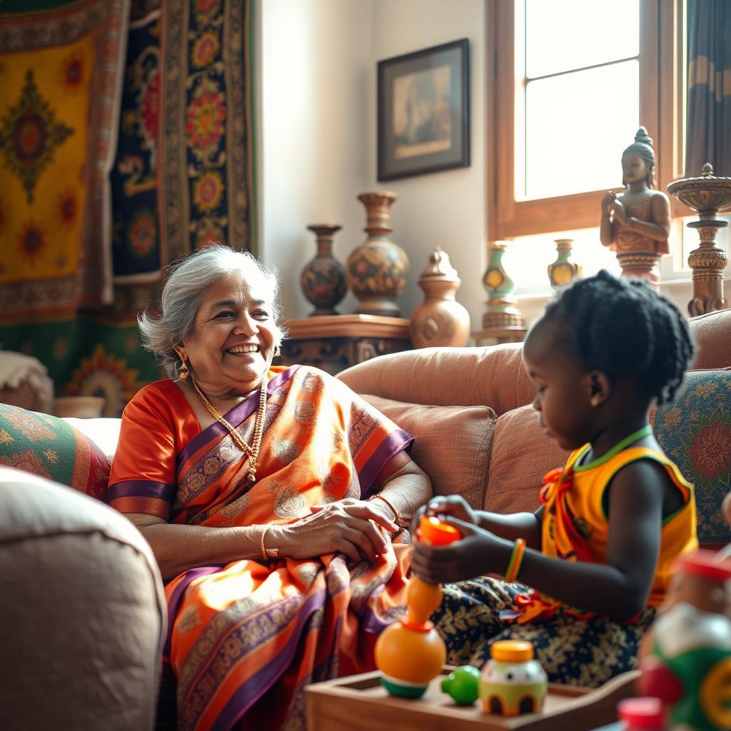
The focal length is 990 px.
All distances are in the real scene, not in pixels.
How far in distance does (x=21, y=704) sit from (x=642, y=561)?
0.76m

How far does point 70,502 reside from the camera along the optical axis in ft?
4.07

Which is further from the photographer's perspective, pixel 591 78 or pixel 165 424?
pixel 591 78

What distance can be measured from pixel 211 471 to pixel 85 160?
2973mm

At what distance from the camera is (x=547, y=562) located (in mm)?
1252

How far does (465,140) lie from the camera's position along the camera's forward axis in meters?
4.07

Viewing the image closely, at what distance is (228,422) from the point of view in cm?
214

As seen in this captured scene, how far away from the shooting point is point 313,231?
4.12m

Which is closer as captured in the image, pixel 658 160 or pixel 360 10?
pixel 658 160

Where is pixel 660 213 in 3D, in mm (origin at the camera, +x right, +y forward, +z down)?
(789, 2654, -405)

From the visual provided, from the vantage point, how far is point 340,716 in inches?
46.1

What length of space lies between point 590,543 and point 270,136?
3.09 m

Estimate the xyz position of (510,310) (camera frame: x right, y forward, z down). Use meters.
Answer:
(0.54, 3.67, -0.20)

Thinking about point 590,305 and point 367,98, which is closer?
point 590,305

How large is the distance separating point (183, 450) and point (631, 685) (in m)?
1.16

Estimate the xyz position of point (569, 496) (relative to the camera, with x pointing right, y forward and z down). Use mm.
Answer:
(297, 1450, 191)

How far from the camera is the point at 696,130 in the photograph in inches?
127

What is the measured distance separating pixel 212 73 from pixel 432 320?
4.98 ft

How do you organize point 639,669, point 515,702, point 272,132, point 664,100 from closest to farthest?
point 515,702
point 639,669
point 664,100
point 272,132

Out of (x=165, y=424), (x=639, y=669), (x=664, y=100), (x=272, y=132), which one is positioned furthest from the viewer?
(x=272, y=132)

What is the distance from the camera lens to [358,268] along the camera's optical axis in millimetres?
3902

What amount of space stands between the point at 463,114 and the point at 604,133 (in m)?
0.60

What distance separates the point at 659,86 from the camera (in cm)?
354
